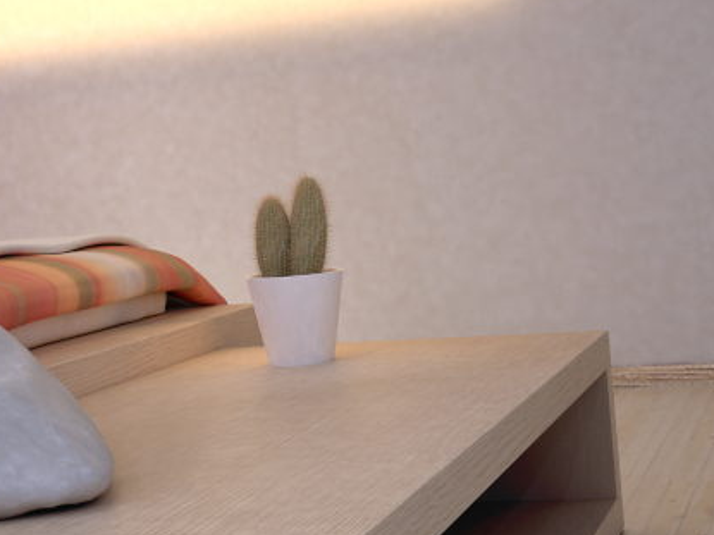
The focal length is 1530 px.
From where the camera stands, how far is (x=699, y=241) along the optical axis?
366 centimetres

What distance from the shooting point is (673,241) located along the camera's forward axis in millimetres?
3677

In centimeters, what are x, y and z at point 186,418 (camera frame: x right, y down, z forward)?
(-20, 18, 182)

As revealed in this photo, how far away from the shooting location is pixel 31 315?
214cm

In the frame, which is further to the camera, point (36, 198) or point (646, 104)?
point (36, 198)

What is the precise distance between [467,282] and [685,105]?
699 millimetres

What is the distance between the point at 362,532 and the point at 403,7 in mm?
2789

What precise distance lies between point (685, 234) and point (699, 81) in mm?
370

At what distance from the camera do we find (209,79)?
401 cm

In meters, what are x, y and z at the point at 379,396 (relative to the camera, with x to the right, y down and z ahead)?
(0.03, 0.16, 1.87)

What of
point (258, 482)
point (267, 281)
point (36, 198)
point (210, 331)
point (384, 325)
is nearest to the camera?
point (258, 482)

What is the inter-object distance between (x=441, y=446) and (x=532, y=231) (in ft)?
7.60

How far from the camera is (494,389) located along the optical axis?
6.04 feet

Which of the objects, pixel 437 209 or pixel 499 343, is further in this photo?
pixel 437 209

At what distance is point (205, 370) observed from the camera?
7.42 ft

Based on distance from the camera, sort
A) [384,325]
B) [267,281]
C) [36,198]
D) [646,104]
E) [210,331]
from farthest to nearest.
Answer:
1. [36,198]
2. [384,325]
3. [646,104]
4. [210,331]
5. [267,281]

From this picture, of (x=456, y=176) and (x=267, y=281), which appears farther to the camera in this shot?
(x=456, y=176)

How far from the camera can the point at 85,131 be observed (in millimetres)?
4138

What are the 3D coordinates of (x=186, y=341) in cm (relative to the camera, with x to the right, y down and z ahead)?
(-27, 11, 242)

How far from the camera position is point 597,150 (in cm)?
371

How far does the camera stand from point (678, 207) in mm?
3666

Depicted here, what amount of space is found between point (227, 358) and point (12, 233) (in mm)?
2001

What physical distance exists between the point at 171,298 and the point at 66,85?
152 cm
